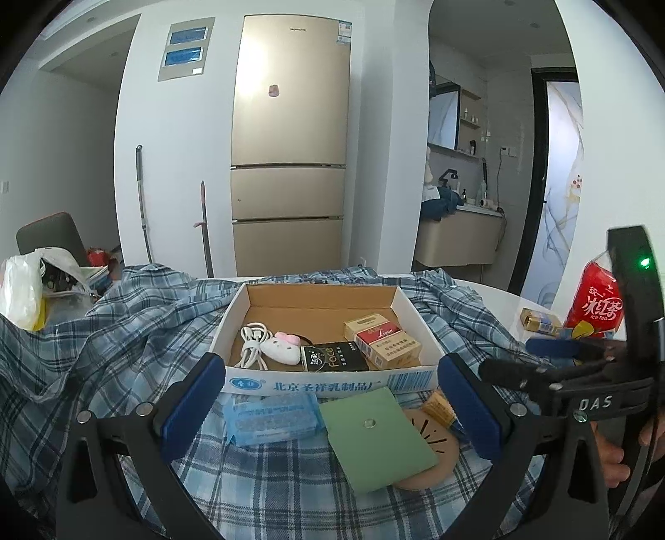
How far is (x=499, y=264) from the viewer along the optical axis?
185.0 cm

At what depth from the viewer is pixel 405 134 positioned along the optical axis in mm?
1172

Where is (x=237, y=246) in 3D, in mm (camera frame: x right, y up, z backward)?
(-440, 158, -1125)

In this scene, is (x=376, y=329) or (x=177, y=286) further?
(x=177, y=286)

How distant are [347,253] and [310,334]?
1576 mm

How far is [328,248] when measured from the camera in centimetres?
124.9

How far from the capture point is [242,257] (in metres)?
1.152

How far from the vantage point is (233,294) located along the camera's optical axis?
40.0cm

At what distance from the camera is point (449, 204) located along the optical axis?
1.343m

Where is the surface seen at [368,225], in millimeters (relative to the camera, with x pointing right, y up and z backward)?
(221, 338, -1541)

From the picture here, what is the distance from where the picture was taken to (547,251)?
4.589ft

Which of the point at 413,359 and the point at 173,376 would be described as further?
the point at 413,359

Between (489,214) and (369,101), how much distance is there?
1103 millimetres

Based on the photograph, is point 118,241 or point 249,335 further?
point 118,241

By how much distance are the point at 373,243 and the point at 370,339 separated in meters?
1.248

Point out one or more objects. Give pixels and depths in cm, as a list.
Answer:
- cardboard box (328,379): 22.1 cm
- blue tissue pack (272,417): 18.0 cm
- plaid shirt (124,332): 25.3 cm

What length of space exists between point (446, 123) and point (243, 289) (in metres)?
2.152

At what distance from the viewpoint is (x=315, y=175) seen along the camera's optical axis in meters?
1.087
